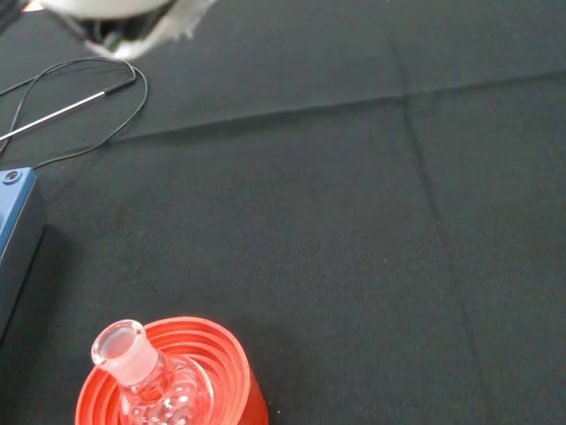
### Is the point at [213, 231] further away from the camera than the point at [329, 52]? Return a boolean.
False

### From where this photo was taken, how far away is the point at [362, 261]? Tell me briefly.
Around 40.8 centimeters.

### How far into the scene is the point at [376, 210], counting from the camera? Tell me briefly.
I'd estimate 44.0 centimeters.

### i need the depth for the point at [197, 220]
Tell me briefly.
The depth is 46.7 centimeters.

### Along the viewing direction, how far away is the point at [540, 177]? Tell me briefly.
Depth: 43.3 centimeters.

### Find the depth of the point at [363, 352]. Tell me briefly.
Estimated at 35.9 centimeters.

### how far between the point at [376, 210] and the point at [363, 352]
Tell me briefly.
My estimate is 12.1 centimeters.

